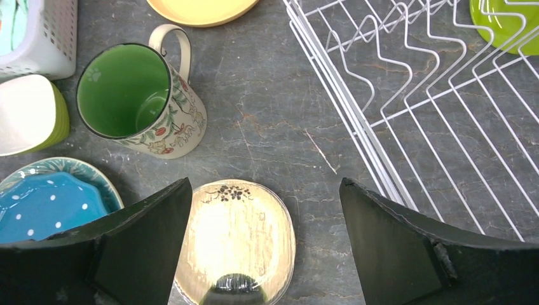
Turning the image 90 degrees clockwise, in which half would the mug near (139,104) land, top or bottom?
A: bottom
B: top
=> B
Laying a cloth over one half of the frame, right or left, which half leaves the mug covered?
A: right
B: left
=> B
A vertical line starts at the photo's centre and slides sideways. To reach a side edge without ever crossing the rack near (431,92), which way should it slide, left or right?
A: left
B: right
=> A
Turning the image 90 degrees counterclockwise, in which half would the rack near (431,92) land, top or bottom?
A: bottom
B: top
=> B
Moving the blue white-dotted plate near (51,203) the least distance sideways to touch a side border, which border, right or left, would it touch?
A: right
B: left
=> B
